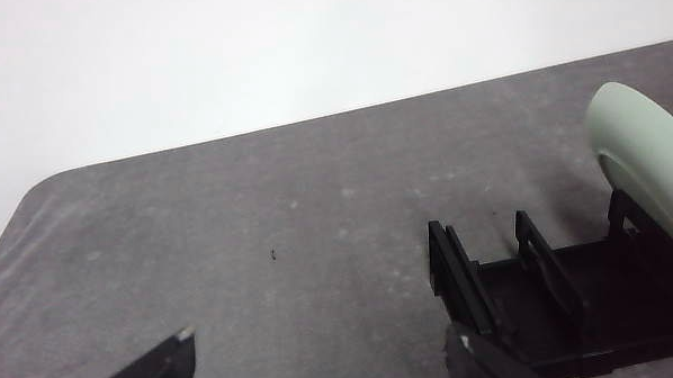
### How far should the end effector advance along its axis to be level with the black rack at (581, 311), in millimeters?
Around 194 mm

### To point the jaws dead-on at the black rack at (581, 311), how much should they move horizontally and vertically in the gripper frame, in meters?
Right by 0.172 m and down by 0.106 m

